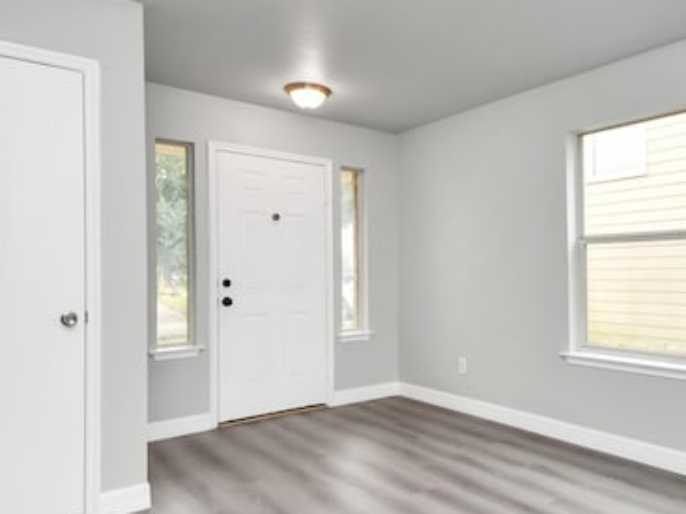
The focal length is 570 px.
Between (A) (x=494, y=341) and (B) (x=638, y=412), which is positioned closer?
(B) (x=638, y=412)

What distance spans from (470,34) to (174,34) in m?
1.70

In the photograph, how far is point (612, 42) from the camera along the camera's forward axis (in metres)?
3.19

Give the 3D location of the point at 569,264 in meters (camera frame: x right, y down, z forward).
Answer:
(1.60, 0.05, 3.82)

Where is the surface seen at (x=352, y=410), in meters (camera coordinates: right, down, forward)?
(0.11, 1.32, 4.97)

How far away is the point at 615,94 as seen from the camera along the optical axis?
3484mm

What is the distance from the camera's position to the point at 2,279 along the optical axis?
9.28 ft

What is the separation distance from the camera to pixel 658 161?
3.34 meters

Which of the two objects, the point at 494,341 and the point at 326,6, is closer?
the point at 326,6

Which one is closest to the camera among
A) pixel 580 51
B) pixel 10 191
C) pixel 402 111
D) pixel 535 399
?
pixel 10 191

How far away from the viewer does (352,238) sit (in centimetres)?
548

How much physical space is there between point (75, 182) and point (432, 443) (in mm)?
2665

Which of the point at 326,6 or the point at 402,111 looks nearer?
the point at 326,6

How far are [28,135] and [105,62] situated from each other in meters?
0.51

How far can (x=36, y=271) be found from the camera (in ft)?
9.50

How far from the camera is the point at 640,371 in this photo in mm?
3291

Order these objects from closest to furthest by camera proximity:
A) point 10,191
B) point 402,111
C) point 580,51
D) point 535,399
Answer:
point 10,191
point 580,51
point 535,399
point 402,111

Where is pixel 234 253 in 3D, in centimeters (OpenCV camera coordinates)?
(-82, -3, 476)

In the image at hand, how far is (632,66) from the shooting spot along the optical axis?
133 inches

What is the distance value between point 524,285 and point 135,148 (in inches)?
108

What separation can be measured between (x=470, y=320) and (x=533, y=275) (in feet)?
2.63

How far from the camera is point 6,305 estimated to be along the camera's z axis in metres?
2.83

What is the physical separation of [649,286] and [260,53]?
2858mm
